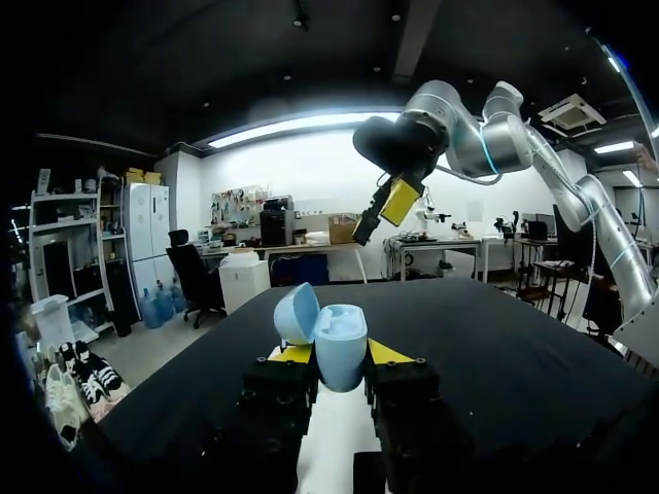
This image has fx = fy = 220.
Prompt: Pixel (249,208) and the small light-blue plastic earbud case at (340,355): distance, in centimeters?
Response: 344.8 cm

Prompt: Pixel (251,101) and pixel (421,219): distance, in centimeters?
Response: 306.5 cm

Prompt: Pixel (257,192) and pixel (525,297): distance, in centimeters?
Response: 402.3 cm

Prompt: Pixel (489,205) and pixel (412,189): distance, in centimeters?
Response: 355.5 cm

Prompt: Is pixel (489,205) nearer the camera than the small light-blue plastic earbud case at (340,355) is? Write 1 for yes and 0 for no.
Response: 0

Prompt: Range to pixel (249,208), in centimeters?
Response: It's roughly 309.2 cm from the lens.

